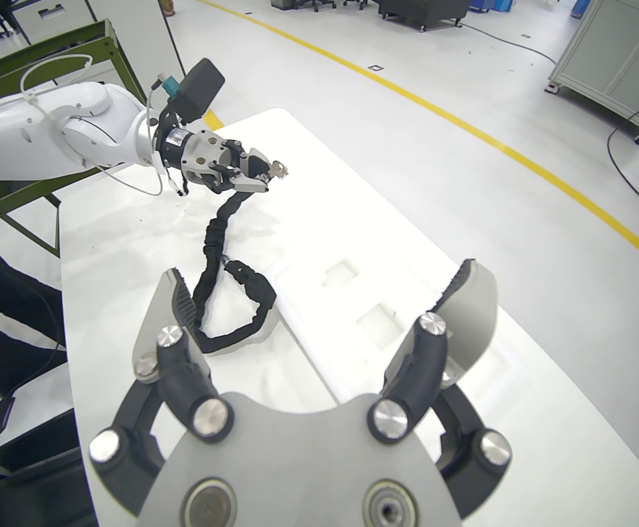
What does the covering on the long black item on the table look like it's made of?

Black fabric

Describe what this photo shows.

A gripper's open jaws point at a white table where a second robot arm with a mechanical hand is next to a black fabric-covered cord or strap, in a room with a yellow floor line.

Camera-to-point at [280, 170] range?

0.36 meters

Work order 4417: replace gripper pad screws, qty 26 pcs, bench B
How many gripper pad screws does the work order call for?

The work order calls for 26 screws.

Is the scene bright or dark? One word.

Bright

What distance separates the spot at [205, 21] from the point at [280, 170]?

5.12 meters

